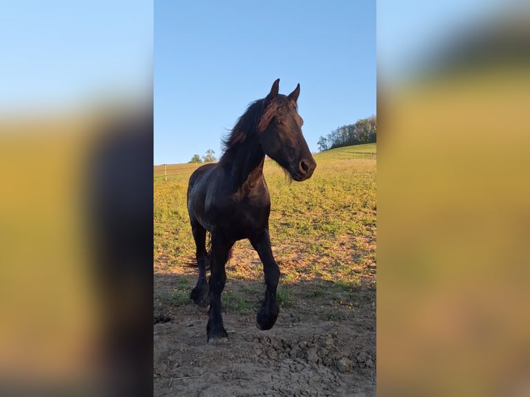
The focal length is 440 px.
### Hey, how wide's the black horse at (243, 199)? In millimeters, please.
It's about 638mm across.

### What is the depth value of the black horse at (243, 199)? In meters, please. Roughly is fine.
Depth: 3.42m.

